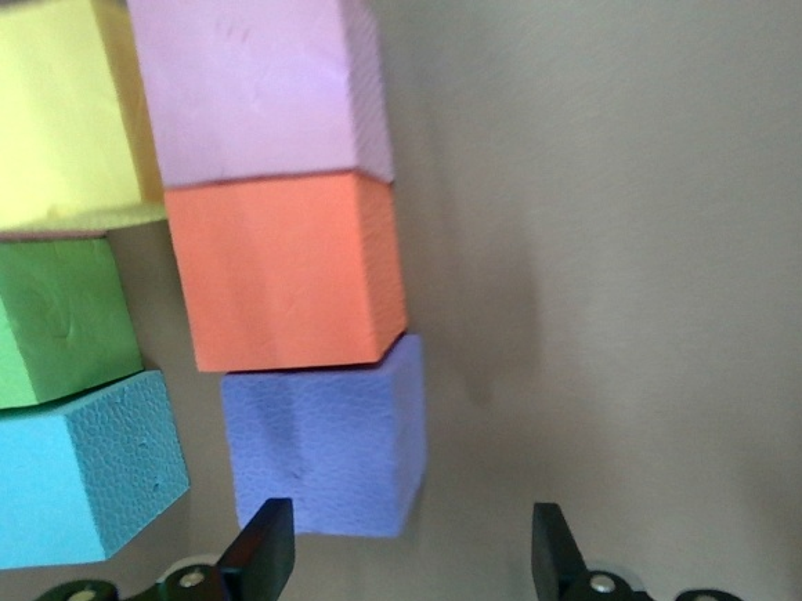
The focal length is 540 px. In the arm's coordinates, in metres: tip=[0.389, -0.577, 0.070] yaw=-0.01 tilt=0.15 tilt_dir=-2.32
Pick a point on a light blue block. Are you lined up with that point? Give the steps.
Light blue block: pixel (87, 469)
Going straight down, the gripper lands at: (439, 448)
Error right in the image ≈ -0.124 m
Error up in the image ≈ 0.010 m, after correcting for the viewing angle (in raw pixels, the point is below the landing spot)
Image right, in the arm's axes = (cos(yaw), sin(yaw)) = (cos(-0.01), sin(-0.01)) = (1.000, -0.010)
Image up, in the arm's axes = (-sin(yaw), cos(yaw)) = (0.010, 1.000)
Move = error right × image right + error up × image up = -0.124 × (1.000, -0.010) + 0.010 × (0.010, 1.000) = (-0.124, 0.011) m
New position = tip + move = (0.389, -0.577) + (-0.124, 0.011) = (0.265, -0.566) m
Length of the move = √((-0.124)² + 0.011²) = 0.124 m
Lined up (within 0.02 m)? 0.124 ≥ 0.02, so no
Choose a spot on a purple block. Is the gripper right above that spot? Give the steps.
Purple block: pixel (329, 440)
Going straight down, the gripper lands at: (439, 448)
Error right in the image ≈ -0.028 m
Error up in the image ≈ 0.027 m
Image right, in the arm's axes = (cos(yaw), sin(yaw)) = (cos(-0.01), sin(-0.01)) = (1.000, -0.010)
Image up, in the arm's axes = (-sin(yaw), cos(yaw)) = (0.010, 1.000)
Move = error right × image right + error up × image up = -0.028 × (1.000, -0.010) + 0.027 × (0.010, 1.000) = (-0.028, 0.027) m
New position = tip + move = (0.389, -0.577) + (-0.028, 0.027) = (0.361, -0.550) m
Length of the move = √((-0.028)² + 0.027²) = 0.039 m
Lined up (within 0.02 m)? 0.039 ≥ 0.02, so no
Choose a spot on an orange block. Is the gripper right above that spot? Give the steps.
Orange block: pixel (292, 271)
Going straight down, the gripper lands at: (439, 448)
Error right in the image ≈ -0.038 m
Error up in the image ≈ 0.081 m
Image right, in the arm's axes = (cos(yaw), sin(yaw)) = (cos(-0.01), sin(-0.01)) = (1.000, -0.010)
Image up, in the arm's axes = (-sin(yaw), cos(yaw)) = (0.010, 1.000)
Move = error right × image right + error up × image up = -0.038 × (1.000, -0.010) + 0.081 × (0.010, 1.000) = (-0.037, 0.081) m
New position = tip + move = (0.389, -0.577) + (-0.037, 0.081) = (0.352, -0.496) m
Length of the move = √((-0.037)² + 0.081²) = 0.089 m
Lined up (within 0.02 m)? 0.089 ≥ 0.02, so no
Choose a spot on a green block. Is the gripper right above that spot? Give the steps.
Green block: pixel (60, 322)
Going straight down, the gripper lands at: (439, 448)
Error right in the image ≈ -0.140 m
Error up in the image ≈ 0.062 m
Image right, in the arm's axes = (cos(yaw), sin(yaw)) = (cos(-0.01), sin(-0.01)) = (1.000, -0.010)
Image up, in the arm's axes = (-sin(yaw), cos(yaw)) = (0.010, 1.000)
Move = error right × image right + error up × image up = -0.140 × (1.000, -0.010) + 0.062 × (0.010, 1.000) = (-0.139, 0.063) m
New position = tip + move = (0.389, -0.577) + (-0.139, 0.063) = (0.250, -0.514) m
Length of the move = √((-0.139)² + 0.063²) = 0.153 m
Lined up (within 0.02 m)? 0.153 ≥ 0.02, so no
